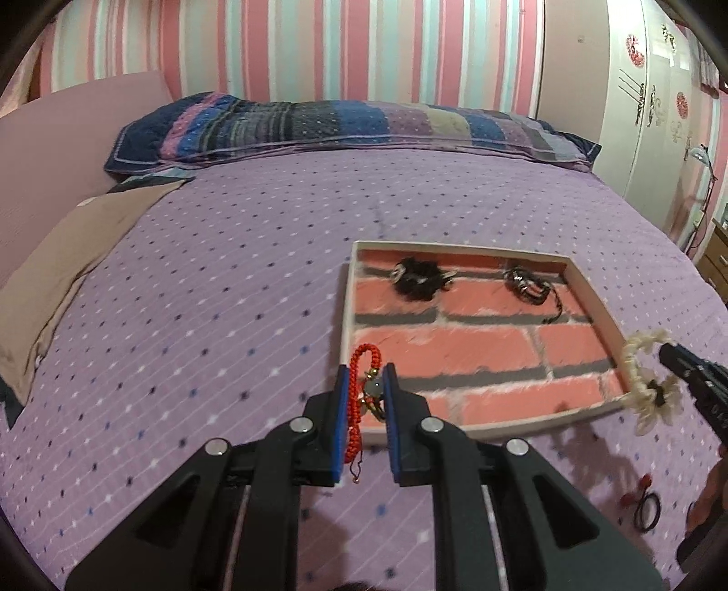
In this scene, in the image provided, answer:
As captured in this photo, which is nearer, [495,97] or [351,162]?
[351,162]

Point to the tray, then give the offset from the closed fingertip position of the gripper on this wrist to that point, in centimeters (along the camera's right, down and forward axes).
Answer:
[347, 314], offset (-1.6, -2.0, 12.8)

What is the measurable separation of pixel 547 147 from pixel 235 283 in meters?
1.377

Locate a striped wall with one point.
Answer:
[319,46]

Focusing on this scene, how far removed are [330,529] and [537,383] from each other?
0.756 ft

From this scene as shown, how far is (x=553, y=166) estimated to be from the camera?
0.961m

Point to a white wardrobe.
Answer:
(655, 114)

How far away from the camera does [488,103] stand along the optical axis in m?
1.297

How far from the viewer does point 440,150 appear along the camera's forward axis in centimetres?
88.1

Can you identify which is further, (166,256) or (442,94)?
(442,94)

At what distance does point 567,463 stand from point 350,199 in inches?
21.36

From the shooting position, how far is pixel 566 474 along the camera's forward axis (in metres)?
0.160

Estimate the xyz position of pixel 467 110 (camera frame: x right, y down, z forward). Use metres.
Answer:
(0.513, -0.943, 1.107)

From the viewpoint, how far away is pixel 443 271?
14.29 inches

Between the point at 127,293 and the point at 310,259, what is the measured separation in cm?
30.3

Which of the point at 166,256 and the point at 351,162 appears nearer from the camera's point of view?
the point at 166,256

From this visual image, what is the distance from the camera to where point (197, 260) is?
14.86 inches

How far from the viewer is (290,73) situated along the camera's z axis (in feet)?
3.641

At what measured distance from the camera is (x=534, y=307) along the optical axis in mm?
315

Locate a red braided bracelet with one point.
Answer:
[360, 368]

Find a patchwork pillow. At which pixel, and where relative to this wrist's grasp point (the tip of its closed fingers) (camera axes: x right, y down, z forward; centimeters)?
(346, 127), offset (-6.2, -61.5, 69.8)

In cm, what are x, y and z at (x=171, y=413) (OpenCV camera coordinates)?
(-17.9, 10.7, 19.9)

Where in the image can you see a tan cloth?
[59,277]
